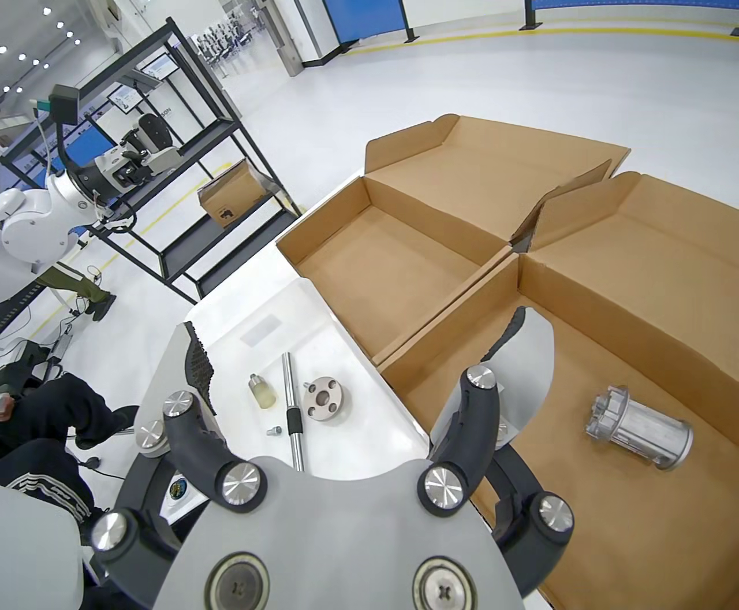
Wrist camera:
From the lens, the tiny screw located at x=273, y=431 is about 38.7 cm away.
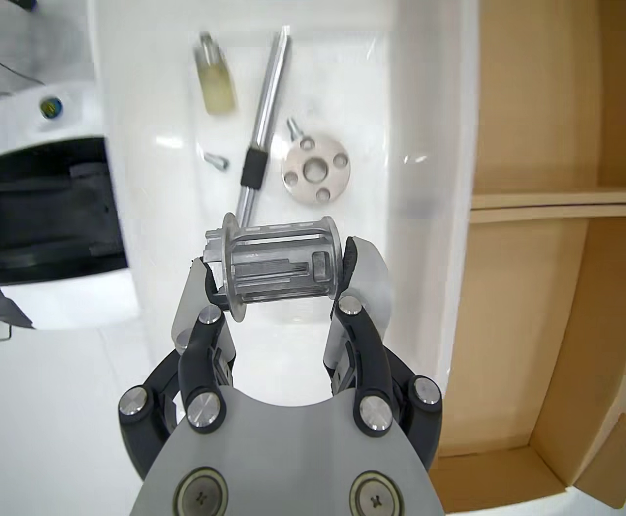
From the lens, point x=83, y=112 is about 44.4 cm away.
